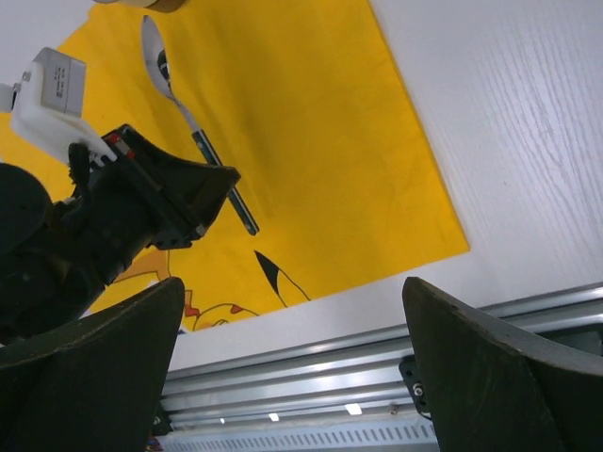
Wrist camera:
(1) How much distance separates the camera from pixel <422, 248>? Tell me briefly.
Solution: Pixel <422, 248> is at a depth of 36.0 cm.
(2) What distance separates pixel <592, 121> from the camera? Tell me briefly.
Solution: In camera coordinates, pixel <592, 121> has a depth of 28.1 cm.
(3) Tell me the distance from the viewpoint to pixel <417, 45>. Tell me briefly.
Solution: In this image, the depth of pixel <417, 45> is roughly 30.5 cm.
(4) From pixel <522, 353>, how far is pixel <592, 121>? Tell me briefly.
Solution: The 3D distance between pixel <522, 353> and pixel <592, 121> comes to 29.6 cm.
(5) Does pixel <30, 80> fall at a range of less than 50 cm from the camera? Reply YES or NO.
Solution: YES
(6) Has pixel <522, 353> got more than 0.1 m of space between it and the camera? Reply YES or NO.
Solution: NO
